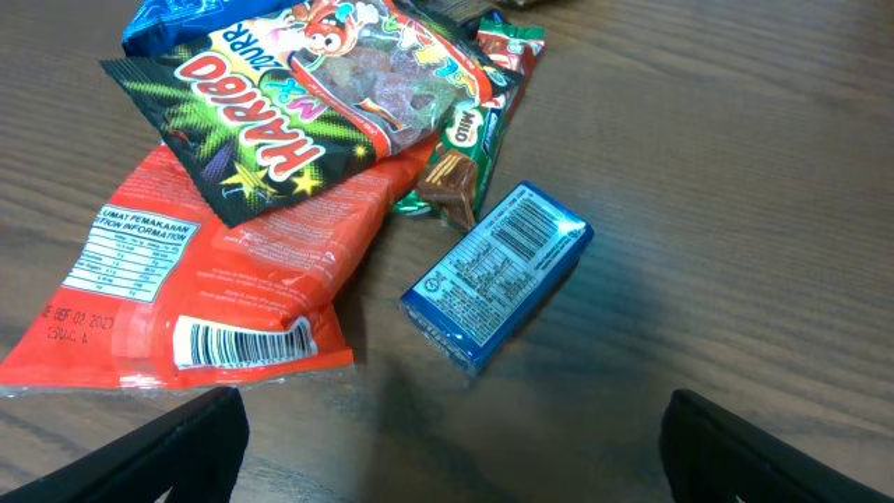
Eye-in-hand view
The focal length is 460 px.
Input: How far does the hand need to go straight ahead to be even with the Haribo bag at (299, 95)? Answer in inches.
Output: I'd say 5.5 in.
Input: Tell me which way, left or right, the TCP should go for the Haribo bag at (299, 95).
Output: Left, judging by the image.
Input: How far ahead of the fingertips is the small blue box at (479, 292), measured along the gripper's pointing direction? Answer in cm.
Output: About 7.6 cm along the axis.
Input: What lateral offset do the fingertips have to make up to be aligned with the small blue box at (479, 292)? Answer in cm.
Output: My estimate is 1.2 cm to the right.
